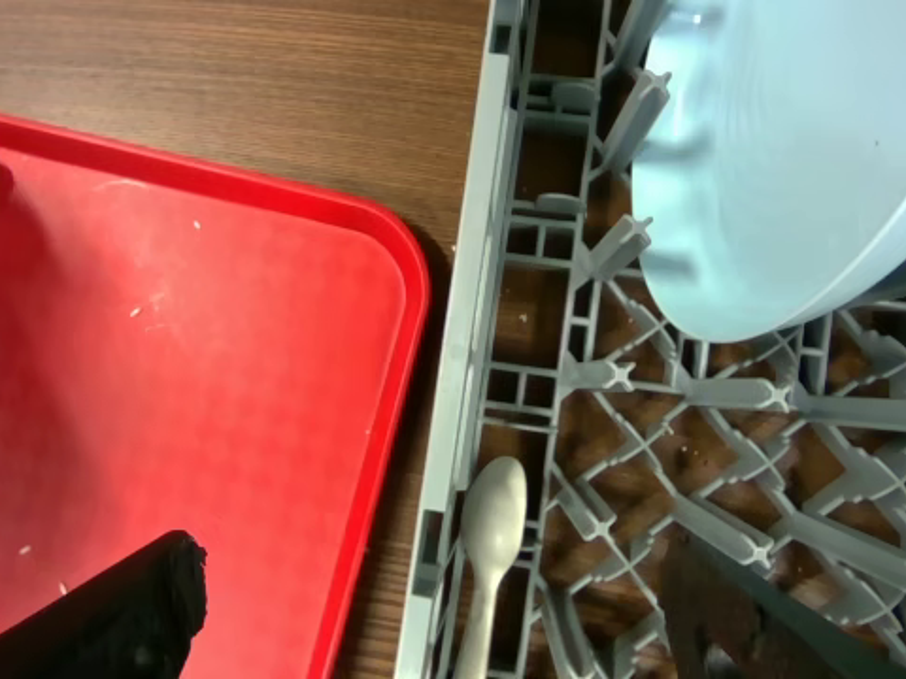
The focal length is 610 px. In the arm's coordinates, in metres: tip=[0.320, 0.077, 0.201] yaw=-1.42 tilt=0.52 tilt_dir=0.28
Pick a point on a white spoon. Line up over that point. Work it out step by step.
White spoon: at (497, 498)
Going straight down, the gripper lands at: (455, 469)
Gap right in the picture: about 0.016 m
Gap up in the picture: about -0.022 m
Picture right, in the arm's axes = (cos(yaw), sin(yaw)) = (cos(-1.42), sin(-1.42)) = (0.150, -0.989)
Picture up, in the arm's axes = (-sin(yaw), cos(yaw)) = (0.989, 0.150)
Move = gap right * picture right + gap up * picture up = 0.016 * (0.150, -0.989) + (-0.022) * (0.989, 0.150) = (-0.019, -0.019) m
Goal = tip + move = (0.320, 0.077) + (-0.019, -0.019) = (0.301, 0.058) m
Length of the move = sqrt((-0.019)^2 + (-0.019)^2) = 0.027 m
Lined up already (within 0.02 m)? 0.027 >= 0.02, so no
